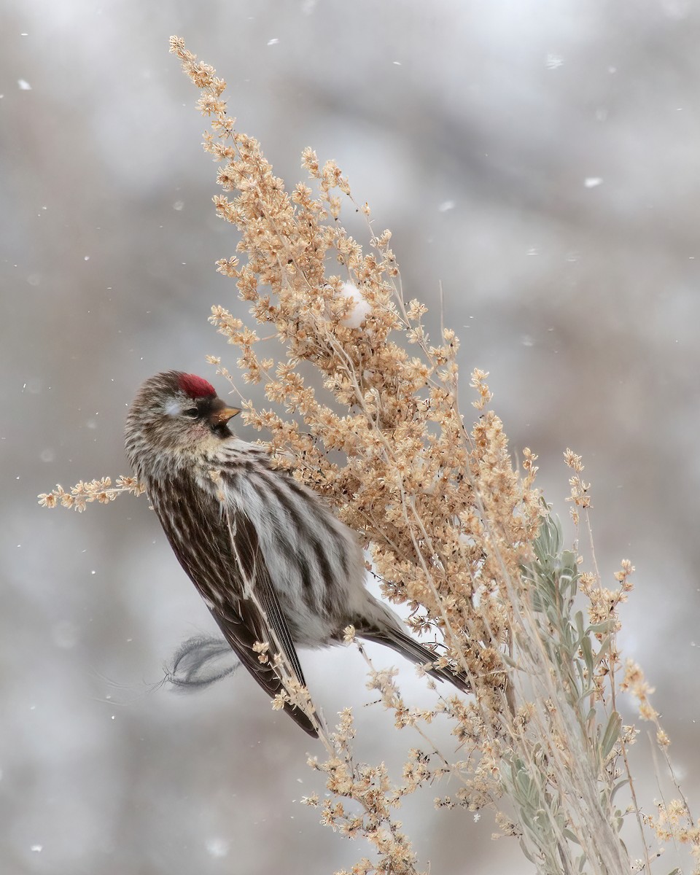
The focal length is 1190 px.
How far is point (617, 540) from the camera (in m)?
0.481
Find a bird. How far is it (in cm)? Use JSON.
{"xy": [253, 541], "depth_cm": 35.3}
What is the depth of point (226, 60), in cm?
47.0
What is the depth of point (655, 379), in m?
0.483
